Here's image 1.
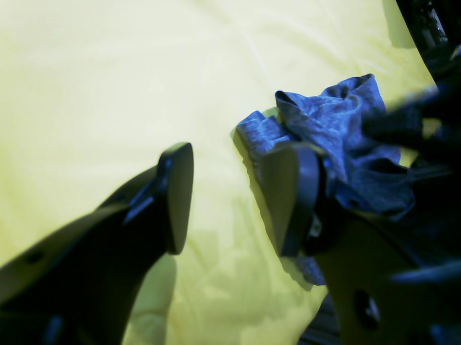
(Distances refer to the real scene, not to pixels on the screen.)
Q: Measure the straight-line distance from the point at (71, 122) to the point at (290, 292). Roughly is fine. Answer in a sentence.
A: That's roughly 0.23 meters.
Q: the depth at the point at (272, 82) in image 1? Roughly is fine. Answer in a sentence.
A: I'd say 0.31 meters.
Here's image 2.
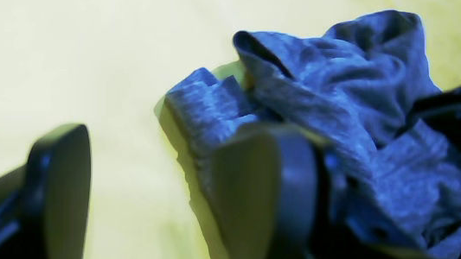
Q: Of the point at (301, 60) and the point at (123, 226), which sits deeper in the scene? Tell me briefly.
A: the point at (301, 60)
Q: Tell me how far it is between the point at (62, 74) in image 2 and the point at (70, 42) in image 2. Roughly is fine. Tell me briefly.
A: Somewhere around 0.02 meters.
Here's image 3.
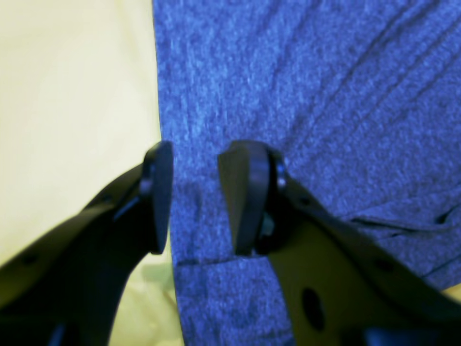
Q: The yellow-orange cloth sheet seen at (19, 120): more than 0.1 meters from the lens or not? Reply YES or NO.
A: YES
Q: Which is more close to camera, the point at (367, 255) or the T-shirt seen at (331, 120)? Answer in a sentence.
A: Pretty sure it's the point at (367, 255).
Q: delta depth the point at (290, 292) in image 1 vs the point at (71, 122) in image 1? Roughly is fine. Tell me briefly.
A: Approximately 0.06 meters.
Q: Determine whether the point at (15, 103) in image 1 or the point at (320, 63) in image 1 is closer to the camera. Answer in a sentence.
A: That's the point at (15, 103) in image 1.
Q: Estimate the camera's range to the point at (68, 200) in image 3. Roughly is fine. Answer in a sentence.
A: Its depth is about 0.17 meters.
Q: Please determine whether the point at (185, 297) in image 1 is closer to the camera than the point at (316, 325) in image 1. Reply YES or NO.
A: YES
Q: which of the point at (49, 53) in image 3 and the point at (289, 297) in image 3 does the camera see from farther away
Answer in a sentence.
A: That would be the point at (49, 53) in image 3.
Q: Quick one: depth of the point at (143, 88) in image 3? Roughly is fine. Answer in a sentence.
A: That's 0.18 meters.
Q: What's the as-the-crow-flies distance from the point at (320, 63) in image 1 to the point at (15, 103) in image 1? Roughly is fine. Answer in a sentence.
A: I get 0.36 meters.
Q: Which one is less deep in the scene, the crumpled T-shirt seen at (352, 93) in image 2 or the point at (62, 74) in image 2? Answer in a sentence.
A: The closer one is the point at (62, 74) in image 2.
